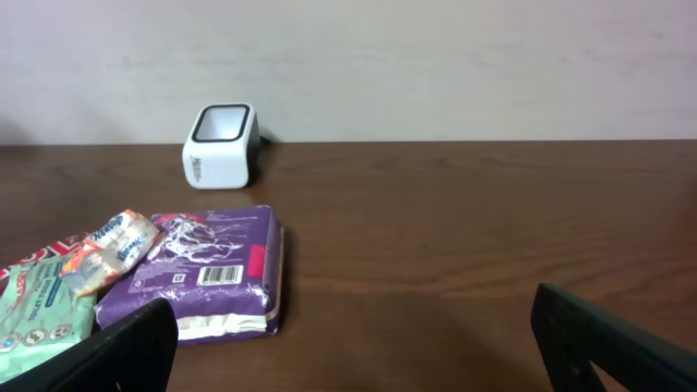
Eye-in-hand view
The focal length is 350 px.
Work out how far the surface at [178, 185] is from the surface at [150, 66]. (Unit: cm) A rough figure will do. Number only. 22
Say how far the surface at [392, 264] is from the surface at [619, 353]. (Unit: cm) A rough figure will do. Number only. 29
depth of the surface at [62, 309]
(Unit: cm) A rough figure will do. Number only. 28
Say whether the surface at [619, 353] sits closer to the lens than the surface at [178, 185] does. True or false? True
